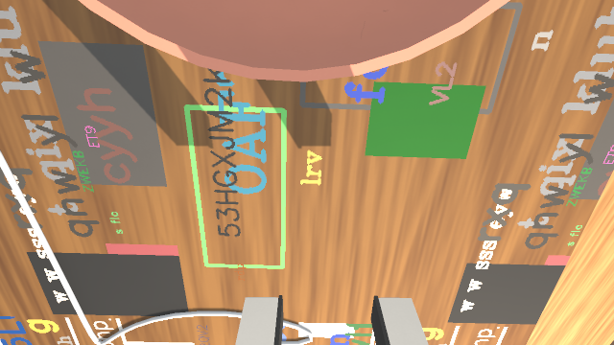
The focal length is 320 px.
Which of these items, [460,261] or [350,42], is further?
[460,261]

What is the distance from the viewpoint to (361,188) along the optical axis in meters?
0.174

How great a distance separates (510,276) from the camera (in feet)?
0.662

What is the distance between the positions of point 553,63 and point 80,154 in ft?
0.765

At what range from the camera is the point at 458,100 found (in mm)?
153

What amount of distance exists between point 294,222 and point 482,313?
5.75 inches

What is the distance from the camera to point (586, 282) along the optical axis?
0.672 feet

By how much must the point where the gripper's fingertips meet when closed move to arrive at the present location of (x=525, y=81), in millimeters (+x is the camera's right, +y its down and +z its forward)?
(93, -100, 13)

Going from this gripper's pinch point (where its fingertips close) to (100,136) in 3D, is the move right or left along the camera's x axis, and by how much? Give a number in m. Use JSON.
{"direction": "left", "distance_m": 0.112}

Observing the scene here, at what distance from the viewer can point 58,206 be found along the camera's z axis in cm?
17.8

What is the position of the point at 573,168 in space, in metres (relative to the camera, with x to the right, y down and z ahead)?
(0.141, -0.002, 0.169)

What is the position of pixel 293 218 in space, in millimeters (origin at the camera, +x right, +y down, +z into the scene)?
(-8, 26, 182)

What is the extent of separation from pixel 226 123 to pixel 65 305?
0.172m

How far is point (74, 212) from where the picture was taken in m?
0.179

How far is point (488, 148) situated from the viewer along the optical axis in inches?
6.46

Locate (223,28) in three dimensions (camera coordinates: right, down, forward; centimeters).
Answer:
(-2.6, -4.6, 10.1)

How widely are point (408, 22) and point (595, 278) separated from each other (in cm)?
21.9

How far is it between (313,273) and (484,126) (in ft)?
0.418

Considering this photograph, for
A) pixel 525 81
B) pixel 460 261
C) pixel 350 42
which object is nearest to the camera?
pixel 350 42

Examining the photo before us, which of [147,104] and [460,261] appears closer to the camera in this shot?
[147,104]

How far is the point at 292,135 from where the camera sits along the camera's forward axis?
0.526 ft

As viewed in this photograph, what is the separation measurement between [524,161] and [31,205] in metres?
0.268

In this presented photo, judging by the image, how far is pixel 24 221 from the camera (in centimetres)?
18.2

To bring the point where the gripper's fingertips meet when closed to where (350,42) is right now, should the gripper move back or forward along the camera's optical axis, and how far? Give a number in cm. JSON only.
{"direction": "back", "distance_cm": 3.8}

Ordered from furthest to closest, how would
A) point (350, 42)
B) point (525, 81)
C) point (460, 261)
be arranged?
point (460, 261)
point (525, 81)
point (350, 42)

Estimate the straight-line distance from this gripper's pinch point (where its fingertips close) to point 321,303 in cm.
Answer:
8.0

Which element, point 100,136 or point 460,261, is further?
point 460,261
